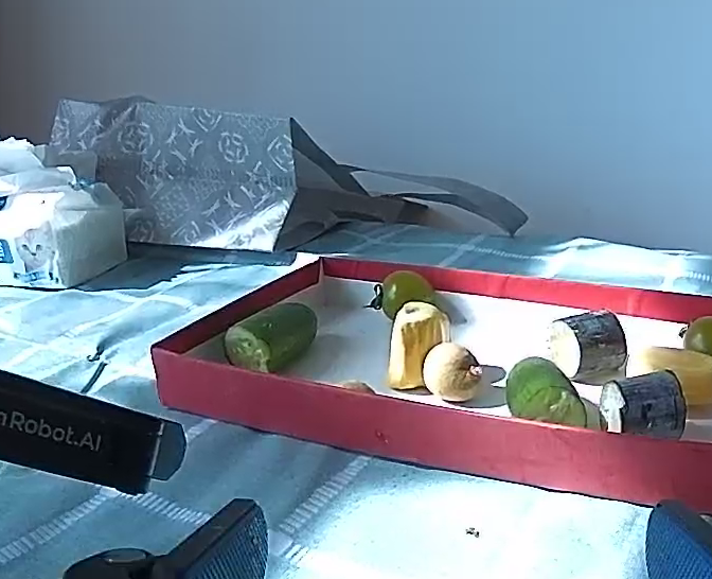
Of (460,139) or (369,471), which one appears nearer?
(369,471)

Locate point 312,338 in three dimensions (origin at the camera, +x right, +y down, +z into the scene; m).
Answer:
(-0.027, 0.030, 0.481)

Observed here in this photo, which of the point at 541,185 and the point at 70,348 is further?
the point at 541,185

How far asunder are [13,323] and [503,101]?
0.568 m

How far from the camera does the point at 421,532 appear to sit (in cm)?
30.5

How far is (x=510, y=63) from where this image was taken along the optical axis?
844 millimetres

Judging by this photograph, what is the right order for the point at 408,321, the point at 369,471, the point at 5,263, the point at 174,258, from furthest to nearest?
the point at 174,258, the point at 5,263, the point at 408,321, the point at 369,471

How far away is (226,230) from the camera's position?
26.87 inches

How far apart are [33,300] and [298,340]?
0.276m

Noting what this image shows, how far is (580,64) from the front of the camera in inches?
31.69

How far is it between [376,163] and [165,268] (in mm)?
365

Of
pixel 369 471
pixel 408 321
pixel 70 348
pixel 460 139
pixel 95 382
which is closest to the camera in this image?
pixel 369 471

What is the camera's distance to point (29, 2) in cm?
118.6

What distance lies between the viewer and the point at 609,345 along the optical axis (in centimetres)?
41.5

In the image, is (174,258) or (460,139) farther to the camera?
(460,139)

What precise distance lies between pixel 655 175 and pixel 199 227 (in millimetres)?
471

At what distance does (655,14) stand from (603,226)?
0.789 ft

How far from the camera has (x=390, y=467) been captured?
1.162 feet

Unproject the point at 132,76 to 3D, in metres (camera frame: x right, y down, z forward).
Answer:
(-0.335, -0.313, 1.116)

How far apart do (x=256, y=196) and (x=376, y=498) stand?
0.399 metres

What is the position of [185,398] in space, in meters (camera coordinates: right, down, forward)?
(-0.091, 0.056, 0.411)

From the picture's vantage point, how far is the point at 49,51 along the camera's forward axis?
46.82 inches

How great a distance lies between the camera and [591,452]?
306 millimetres
